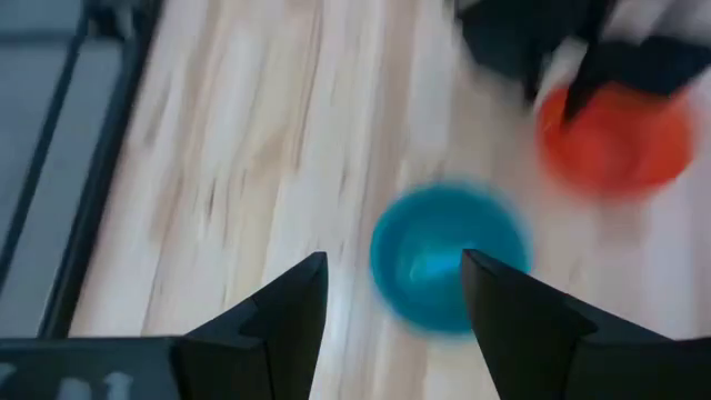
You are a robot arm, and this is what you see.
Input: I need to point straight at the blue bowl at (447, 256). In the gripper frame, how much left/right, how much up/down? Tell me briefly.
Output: It's 0.065 m right and 0.092 m down.
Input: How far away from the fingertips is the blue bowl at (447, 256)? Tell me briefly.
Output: Estimated at 0.212 m.
